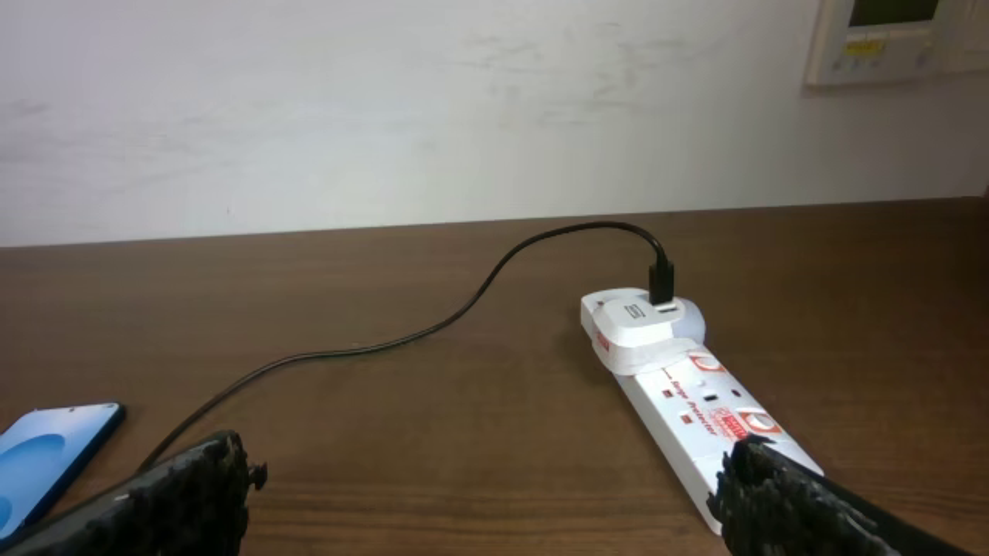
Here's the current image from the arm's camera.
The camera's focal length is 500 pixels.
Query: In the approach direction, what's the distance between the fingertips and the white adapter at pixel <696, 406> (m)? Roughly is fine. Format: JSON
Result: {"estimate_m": 0.17}
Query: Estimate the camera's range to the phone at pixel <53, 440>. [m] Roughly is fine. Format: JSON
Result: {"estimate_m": 0.33}
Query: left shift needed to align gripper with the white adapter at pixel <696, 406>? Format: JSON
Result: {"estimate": false}
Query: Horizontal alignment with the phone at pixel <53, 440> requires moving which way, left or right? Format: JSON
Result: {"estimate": "left"}
